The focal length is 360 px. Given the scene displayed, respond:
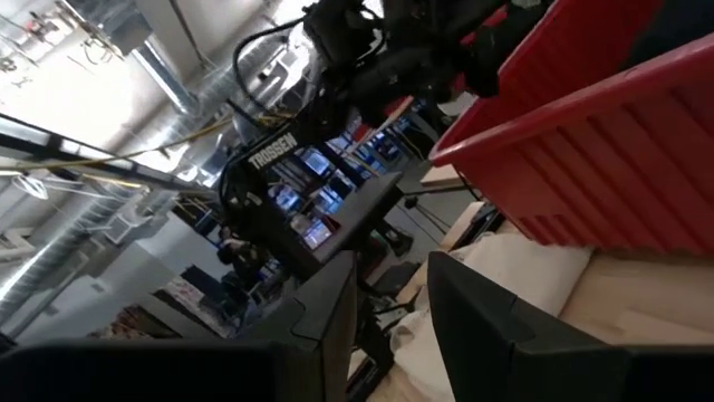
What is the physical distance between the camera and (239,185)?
22.25 inches

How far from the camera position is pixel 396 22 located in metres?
0.297

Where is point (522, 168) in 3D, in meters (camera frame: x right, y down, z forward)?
(0.176, -0.039, 0.398)

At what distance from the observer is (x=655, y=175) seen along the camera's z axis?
29.8 cm

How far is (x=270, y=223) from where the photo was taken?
0.604 metres

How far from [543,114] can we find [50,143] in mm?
2488

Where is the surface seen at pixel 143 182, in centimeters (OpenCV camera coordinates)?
(-200.6, -19.7, 336.9)

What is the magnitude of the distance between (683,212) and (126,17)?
9.178ft

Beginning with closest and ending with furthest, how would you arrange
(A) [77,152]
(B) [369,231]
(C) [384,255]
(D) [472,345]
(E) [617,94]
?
(D) [472,345] → (E) [617,94] → (B) [369,231] → (A) [77,152] → (C) [384,255]

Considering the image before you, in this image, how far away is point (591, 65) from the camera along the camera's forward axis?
0.617m

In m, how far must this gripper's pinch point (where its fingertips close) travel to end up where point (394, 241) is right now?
3.306

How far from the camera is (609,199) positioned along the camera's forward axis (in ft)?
1.168

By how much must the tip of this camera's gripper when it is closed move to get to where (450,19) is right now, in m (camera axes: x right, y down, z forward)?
(0.066, -0.175, 0.201)

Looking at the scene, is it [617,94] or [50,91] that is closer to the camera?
[617,94]

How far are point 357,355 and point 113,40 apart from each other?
249.7cm

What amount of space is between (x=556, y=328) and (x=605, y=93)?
25.8 centimetres

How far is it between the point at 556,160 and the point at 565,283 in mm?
201

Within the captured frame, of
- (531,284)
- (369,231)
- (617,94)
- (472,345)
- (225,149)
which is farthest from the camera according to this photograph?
(225,149)

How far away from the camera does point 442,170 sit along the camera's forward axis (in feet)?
3.844

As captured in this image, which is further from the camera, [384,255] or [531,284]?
[384,255]

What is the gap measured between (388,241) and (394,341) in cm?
282.9

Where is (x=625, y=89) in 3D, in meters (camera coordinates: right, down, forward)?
(0.178, -0.076, 0.244)

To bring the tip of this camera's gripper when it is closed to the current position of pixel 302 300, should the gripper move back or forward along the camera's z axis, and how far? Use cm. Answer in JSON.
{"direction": "back", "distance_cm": 3.5}

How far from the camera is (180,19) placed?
3.345 m

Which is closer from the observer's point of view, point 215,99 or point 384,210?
point 384,210

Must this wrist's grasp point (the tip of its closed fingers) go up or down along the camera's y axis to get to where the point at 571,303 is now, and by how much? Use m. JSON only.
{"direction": "down", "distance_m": 0.107}

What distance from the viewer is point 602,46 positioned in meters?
0.622
